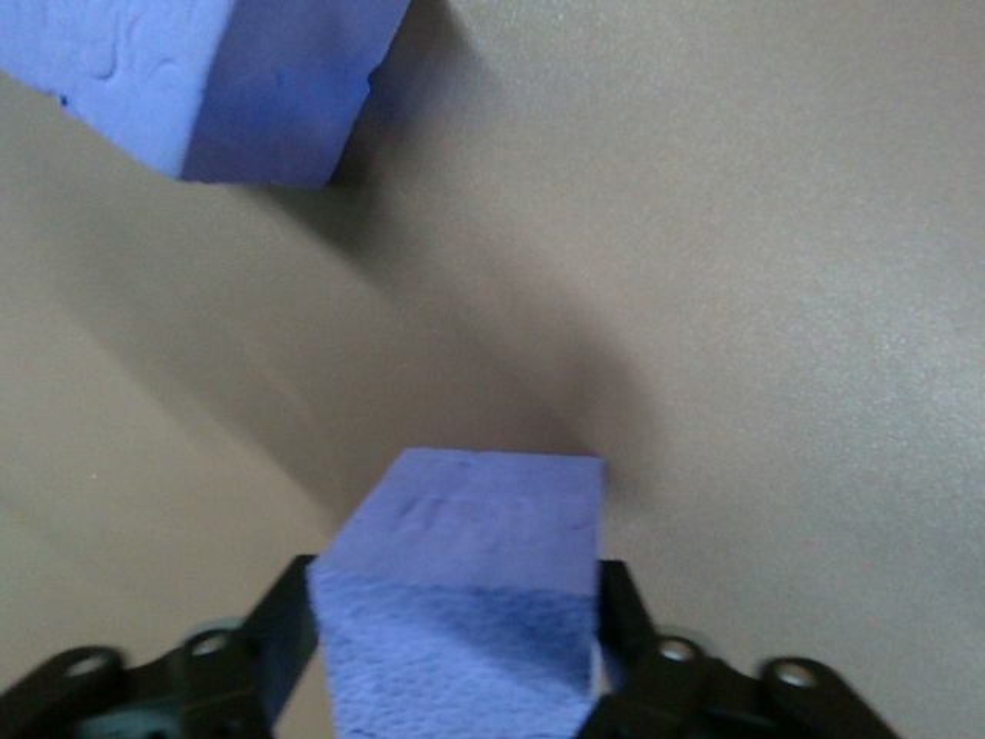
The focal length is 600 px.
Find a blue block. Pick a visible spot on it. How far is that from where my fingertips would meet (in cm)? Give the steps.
Where the fingertips would meet: at (459, 602), depth ≈ 16.4 cm
Blue block: at (453, 591), depth ≈ 11.3 cm
Ahead = object depth − fingertip depth = 11.3 − 16.4 = -5.1 cm
Right of the fingertips ≈ 0.2 cm
Down from the fingertips ≈ -2.1 cm
Distance = √(ahead² + right² + down²) = √((-5.1)² + 0.2² + (-2.1)²) = 5.5 cm
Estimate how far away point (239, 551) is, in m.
0.207
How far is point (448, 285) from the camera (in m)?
0.162
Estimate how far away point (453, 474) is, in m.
0.158
